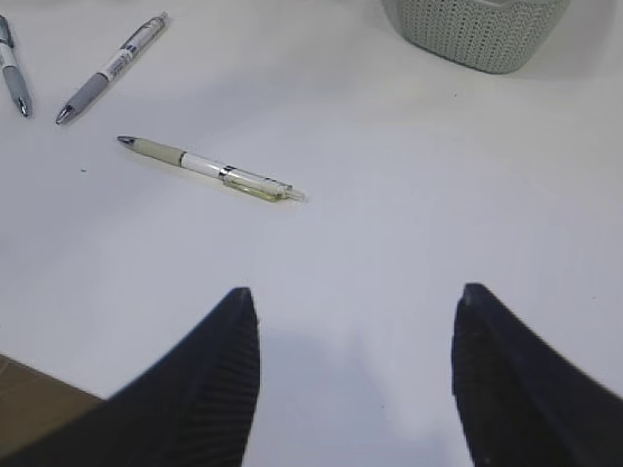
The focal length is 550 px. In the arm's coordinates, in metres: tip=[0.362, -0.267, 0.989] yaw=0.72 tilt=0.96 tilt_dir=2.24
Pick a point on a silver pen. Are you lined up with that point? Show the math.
Silver pen: pixel (96, 84)
Spot straight below the gripper: (321, 429)
Error right in the picture ≈ -0.185 m
Error up in the picture ≈ 0.261 m
Picture right, in the arm's axes = (cos(yaw), sin(yaw)) = (cos(0.72), sin(0.72)) = (0.752, 0.659)
Picture up, in the arm's axes = (-sin(yaw), cos(yaw)) = (-0.659, 0.752)
Move = error right × picture right + error up × picture up = -0.185 × (0.752, 0.659) + 0.261 × (-0.659, 0.752) = (-0.311, 0.074) m
New position = tip + move = (0.362, -0.267) + (-0.311, 0.074) = (0.051, -0.193) m
Distance to move = √((-0.311)² + 0.074²) = 0.320 m
Lined up (within 0.02 m)? 0.320 ≥ 0.02, so no
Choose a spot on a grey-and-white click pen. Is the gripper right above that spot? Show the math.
Grey-and-white click pen: pixel (269, 189)
Spot straight below the gripper: (321, 429)
Error right in the picture ≈ -0.040 m
Error up in the picture ≈ 0.160 m
Picture right, in the arm's axes = (cos(yaw), sin(yaw)) = (cos(0.72), sin(0.72)) = (0.752, 0.659)
Picture up, in the arm's axes = (-sin(yaw), cos(yaw)) = (-0.659, 0.752)
Move = error right × picture right + error up × picture up = -0.040 × (0.752, 0.659) + 0.160 × (-0.659, 0.752) = (-0.136, 0.094) m
New position = tip + move = (0.362, -0.267) + (-0.136, 0.094) = (0.226, -0.173) m
Distance to move = √((-0.136)² + 0.094²) = 0.165 m
Lined up (within 0.02 m)? 0.165 ≥ 0.02, so no
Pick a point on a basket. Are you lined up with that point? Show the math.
Basket: pixel (481, 0)
Spot straight below the gripper: (321, 429)
Error right in the picture ≈ 0.118 m
Error up in the picture ≈ 0.302 m
Picture right, in the arm's axes = (cos(yaw), sin(yaw)) = (cos(0.72), sin(0.72)) = (0.752, 0.659)
Picture up, in the arm's axes = (-sin(yaw), cos(yaw)) = (-0.659, 0.752)
Move = error right × picture right + error up × picture up = 0.118 × (0.752, 0.659) + 0.302 × (-0.659, 0.752) = (-0.110, 0.305) m
New position = tip + move = (0.362, -0.267) + (-0.110, 0.305) = (0.252, 0.038) m
Distance to move = √((-0.110)² + 0.305²) = 0.324 m
Lined up (within 0.02 m)? 0.324 ≥ 0.02, so no
